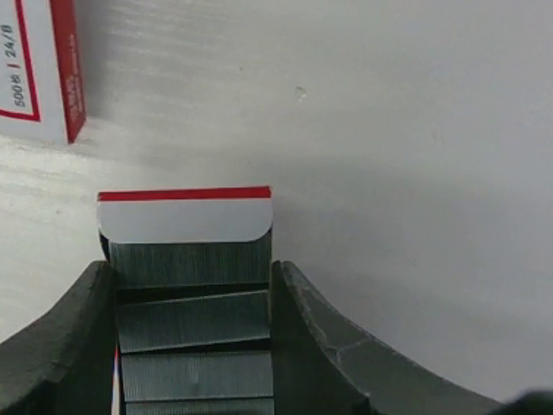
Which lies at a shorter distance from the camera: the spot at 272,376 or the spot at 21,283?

the spot at 272,376

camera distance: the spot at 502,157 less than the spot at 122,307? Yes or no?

no

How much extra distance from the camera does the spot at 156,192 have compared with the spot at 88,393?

0.042 metres

